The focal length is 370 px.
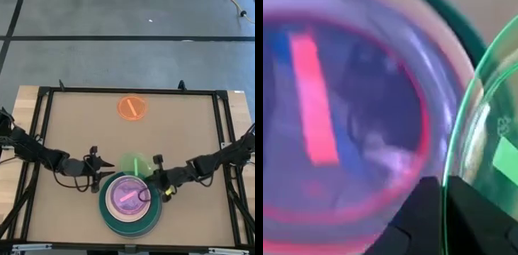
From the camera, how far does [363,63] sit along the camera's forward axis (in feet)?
0.621

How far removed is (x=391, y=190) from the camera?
0.514 ft

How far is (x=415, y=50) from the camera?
7.70 inches

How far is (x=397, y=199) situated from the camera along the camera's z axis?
15.4 cm

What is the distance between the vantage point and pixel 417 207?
0.273 feet

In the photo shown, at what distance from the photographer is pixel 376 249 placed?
65 mm

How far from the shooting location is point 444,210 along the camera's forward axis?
0.287 feet

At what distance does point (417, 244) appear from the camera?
0.217 feet

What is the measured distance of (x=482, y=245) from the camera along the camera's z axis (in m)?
0.066
